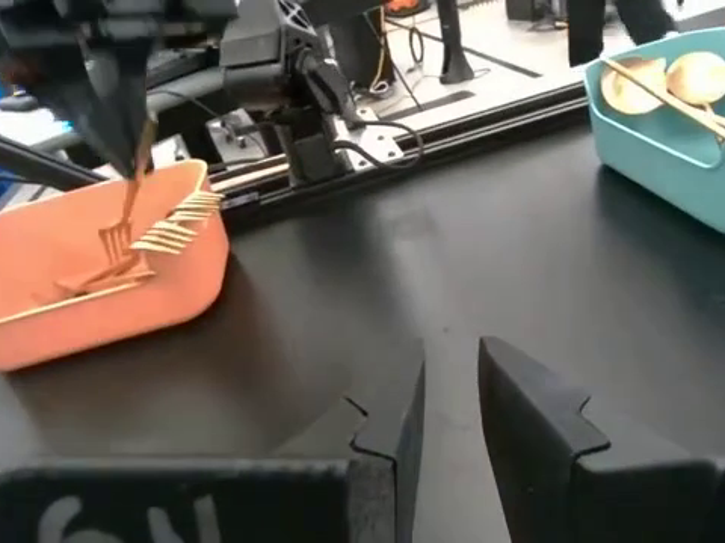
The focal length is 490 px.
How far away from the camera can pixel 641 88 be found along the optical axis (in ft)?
1.277

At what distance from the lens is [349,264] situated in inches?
15.74

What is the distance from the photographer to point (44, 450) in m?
0.317

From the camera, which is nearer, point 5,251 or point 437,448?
point 437,448

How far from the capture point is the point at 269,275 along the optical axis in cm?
41.9

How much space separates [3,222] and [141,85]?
8.87 inches

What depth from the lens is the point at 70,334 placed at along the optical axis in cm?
36.7

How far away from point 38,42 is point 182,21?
90 millimetres

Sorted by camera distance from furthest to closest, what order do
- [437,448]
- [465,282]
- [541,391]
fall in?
1. [465,282]
2. [437,448]
3. [541,391]

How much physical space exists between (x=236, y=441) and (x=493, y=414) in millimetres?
227

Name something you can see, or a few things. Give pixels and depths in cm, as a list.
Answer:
- gold fork (129, 207): 44.8 cm

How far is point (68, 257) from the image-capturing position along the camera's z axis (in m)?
0.458

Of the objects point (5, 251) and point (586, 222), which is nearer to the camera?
point (586, 222)

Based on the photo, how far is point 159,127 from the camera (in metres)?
0.835

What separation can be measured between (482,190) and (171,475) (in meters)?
0.435

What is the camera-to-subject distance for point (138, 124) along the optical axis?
30.0 centimetres

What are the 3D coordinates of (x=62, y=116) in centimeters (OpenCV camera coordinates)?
(-17.2, -8.9, 29.6)

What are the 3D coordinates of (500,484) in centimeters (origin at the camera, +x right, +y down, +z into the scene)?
(2.4, 3.7, 8.3)
